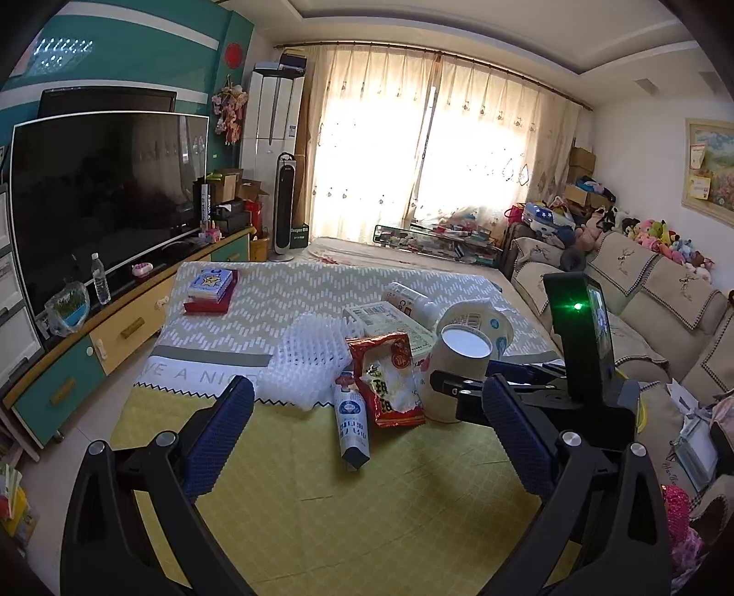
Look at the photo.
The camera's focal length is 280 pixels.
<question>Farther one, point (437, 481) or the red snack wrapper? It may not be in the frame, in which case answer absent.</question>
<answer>red snack wrapper</answer>
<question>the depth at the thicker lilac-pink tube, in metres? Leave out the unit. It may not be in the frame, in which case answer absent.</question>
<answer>absent</answer>
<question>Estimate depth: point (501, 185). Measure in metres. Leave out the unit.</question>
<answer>2.48</answer>
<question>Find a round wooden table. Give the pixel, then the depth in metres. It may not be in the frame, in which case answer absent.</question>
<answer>absent</answer>
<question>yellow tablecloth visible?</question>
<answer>Yes</answer>
